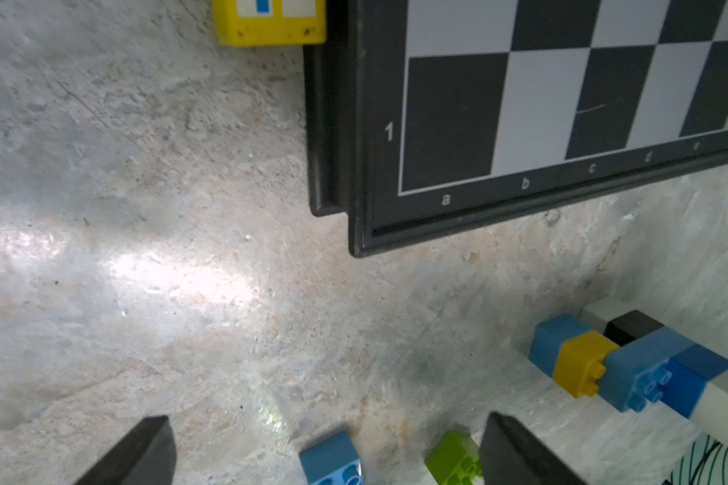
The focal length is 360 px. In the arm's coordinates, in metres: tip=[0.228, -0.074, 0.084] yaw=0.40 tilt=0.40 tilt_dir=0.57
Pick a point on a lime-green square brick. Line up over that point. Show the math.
Lime-green square brick: pixel (452, 462)
Going straight down, the gripper lands at: (257, 281)
Error right in the picture ≈ 0.124 m
Error up in the picture ≈ -0.162 m
Picture right, in the arm's axes = (cos(yaw), sin(yaw)) = (cos(0.40), sin(0.40)) = (0.921, 0.389)
Picture up, in the arm's axes = (-sin(yaw), cos(yaw)) = (-0.389, 0.921)
Move = error right × picture right + error up × picture up = 0.124 × (0.921, 0.389) + (-0.162) × (-0.389, 0.921) = (0.177, -0.101) m
Target = tip + move = (0.228, -0.074) + (0.177, -0.101) = (0.405, -0.175) m
Length of the move = √(0.177² + (-0.101)²) = 0.204 m
Lined up already (within 0.02 m)? 0.204 ≥ 0.02, so no
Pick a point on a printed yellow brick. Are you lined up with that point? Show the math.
Printed yellow brick: pixel (582, 352)
Going straight down, the gripper lands at: (257, 281)
Error right in the picture ≈ 0.207 m
Error up in the picture ≈ -0.085 m
Picture right, in the arm's axes = (cos(yaw), sin(yaw)) = (cos(0.40), sin(0.40)) = (0.921, 0.389)
Picture up, in the arm's axes = (-sin(yaw), cos(yaw)) = (-0.389, 0.921)
Move = error right × picture right + error up × picture up = 0.207 × (0.921, 0.389) + (-0.085) × (-0.389, 0.921) = (0.224, 0.002) m
Target = tip + move = (0.228, -0.074) + (0.224, 0.002) = (0.452, -0.072) m
Length of the move = √(0.224² + 0.002²) = 0.224 m
Lined up (within 0.02 m)? 0.224 ≥ 0.02, so no
